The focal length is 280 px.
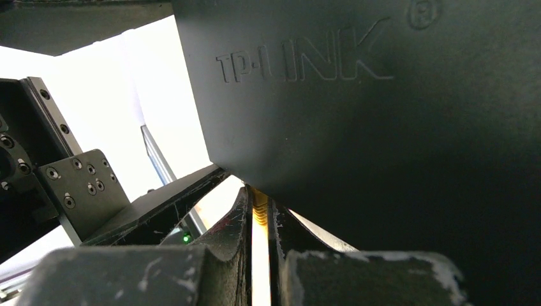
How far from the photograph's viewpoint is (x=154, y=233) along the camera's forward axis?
4.86 inches

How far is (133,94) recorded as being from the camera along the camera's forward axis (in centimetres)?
55.4

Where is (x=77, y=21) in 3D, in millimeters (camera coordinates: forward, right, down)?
(124, -88, -61)

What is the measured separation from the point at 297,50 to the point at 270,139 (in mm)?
33

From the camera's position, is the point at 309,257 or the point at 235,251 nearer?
the point at 309,257

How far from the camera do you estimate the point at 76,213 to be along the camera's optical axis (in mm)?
128

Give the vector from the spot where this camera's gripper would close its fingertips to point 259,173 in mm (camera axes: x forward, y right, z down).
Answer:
(-39, -1, -13)

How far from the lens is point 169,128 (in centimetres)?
35.1

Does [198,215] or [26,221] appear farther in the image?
[198,215]

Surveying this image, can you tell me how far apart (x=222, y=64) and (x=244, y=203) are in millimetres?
55

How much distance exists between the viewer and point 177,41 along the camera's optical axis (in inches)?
8.70

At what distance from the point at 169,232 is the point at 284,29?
0.104 m

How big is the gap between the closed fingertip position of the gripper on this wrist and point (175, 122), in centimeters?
20.5

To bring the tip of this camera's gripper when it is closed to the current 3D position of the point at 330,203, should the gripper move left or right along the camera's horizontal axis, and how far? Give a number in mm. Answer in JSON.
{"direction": "right", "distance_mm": 21}

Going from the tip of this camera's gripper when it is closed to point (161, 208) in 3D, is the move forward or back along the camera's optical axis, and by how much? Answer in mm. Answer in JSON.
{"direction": "back", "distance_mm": 22}

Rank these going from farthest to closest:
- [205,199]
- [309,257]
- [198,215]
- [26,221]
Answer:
[198,215], [205,199], [26,221], [309,257]

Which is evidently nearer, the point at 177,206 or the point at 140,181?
the point at 177,206

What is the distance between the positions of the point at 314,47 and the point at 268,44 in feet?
0.060

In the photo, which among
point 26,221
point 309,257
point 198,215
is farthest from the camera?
point 198,215

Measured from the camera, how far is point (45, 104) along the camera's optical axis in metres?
0.146

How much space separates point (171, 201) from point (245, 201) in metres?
0.039

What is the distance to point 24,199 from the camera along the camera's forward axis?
0.395 feet

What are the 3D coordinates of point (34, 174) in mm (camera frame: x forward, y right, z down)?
(119, -103, 9)

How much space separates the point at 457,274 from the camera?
33mm

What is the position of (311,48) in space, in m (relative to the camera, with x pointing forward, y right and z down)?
(0.064, 0.010, -0.025)

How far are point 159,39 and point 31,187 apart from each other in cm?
19.4

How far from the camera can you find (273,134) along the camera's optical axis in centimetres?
9.1
